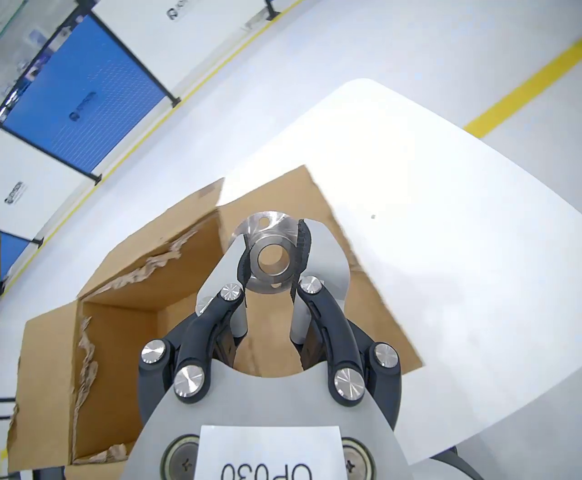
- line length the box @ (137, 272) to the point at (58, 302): 2.64 m
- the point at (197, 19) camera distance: 1.96 m
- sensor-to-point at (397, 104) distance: 0.41 m
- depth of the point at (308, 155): 0.47 m
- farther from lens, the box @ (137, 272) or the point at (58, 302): the point at (58, 302)
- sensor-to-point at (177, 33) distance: 1.99 m
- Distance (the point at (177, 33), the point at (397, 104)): 2.59 m
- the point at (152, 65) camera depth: 2.09 m
